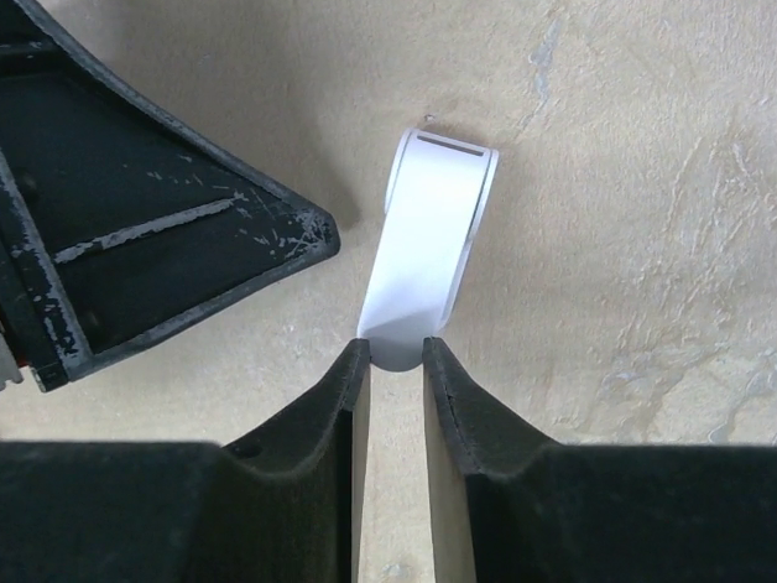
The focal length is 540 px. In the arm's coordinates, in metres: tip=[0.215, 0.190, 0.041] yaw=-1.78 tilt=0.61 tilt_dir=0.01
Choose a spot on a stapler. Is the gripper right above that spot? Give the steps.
Stapler: at (424, 255)
Going straight down, the gripper lands at: (396, 349)
Offset right in the image ~ 0.008 m
Offset up in the image ~ 0.027 m
Image right, in the arm's axes = (cos(yaw), sin(yaw)) = (cos(-1.78), sin(-1.78)) = (-0.208, -0.978)
Image up, in the arm's axes = (-sin(yaw), cos(yaw)) = (0.978, -0.208)
Move = offset right * image right + offset up * image up = 0.008 * (-0.208, -0.978) + 0.027 * (0.978, -0.208) = (0.025, -0.013) m
Target = tip + move = (0.215, 0.190) + (0.025, -0.013) = (0.240, 0.177) m
Distance to move = sqrt(0.025**2 + (-0.013)**2) = 0.028 m
Lined up (within 0.02 m)? 0.028 >= 0.02, so no
